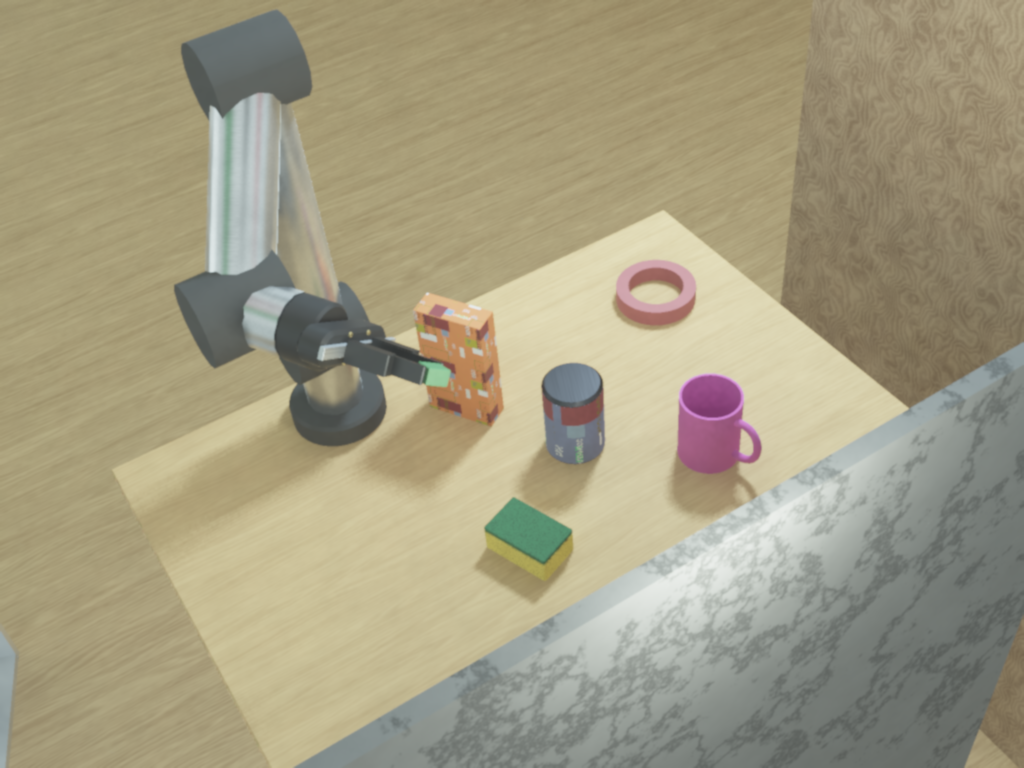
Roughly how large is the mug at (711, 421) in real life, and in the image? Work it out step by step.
Actual size ≈ 11.9 cm
Endpoints: (698, 375), (725, 470)
Size in pixels = √((725 - 698)² + (470 - 375)²) = 99 px
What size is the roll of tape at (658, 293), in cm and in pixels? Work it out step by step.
Actual size ≈ 10.7 cm
Endpoints: (616, 293), (695, 293)
Size in pixels = 695 - 616 = 79 px
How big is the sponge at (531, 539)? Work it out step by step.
Actual size ≈ 9.4 cm
Endpoints: (493, 517), (564, 558)
Size in pixels = √((564 - 493)² + (558 - 517)²) = 82 px
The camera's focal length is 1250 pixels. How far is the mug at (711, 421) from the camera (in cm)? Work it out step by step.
Distance = focal length · actual size / size in pixels = 1250 · 11.9 / 99 = 150.3 cm
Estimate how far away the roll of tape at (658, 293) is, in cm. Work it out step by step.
Distance = focal length · actual size / size in pixels = 1250 · 10.7 / 79 = 169.3 cm
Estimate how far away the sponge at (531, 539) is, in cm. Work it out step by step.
Distance = focal length · actual size / size in pixels = 1250 · 9.4 / 82 = 143.3 cm
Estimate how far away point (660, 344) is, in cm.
166.6
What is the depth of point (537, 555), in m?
1.39
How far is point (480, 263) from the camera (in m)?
3.27
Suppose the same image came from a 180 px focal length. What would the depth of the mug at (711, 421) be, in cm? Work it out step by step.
Distance = focal length · actual size / size in pixels = 180 · 11.9 / 99 = 21.6 cm
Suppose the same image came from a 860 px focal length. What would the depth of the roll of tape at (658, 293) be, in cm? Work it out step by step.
Distance = focal length · actual size / size in pixels = 860 · 10.7 / 79 = 116.5 cm
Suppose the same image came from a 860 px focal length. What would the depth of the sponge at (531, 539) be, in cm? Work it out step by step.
Distance = focal length · actual size / size in pixels = 860 · 9.4 / 82 = 98.6 cm
